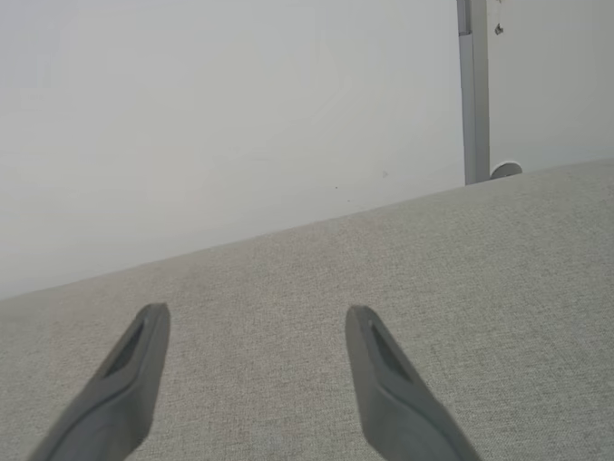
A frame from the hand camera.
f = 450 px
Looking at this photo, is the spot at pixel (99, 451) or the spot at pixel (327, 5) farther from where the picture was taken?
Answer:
The spot at pixel (327, 5).
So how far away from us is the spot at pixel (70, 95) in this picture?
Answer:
19.8 inches.
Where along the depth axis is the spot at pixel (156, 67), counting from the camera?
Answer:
19.7 inches.
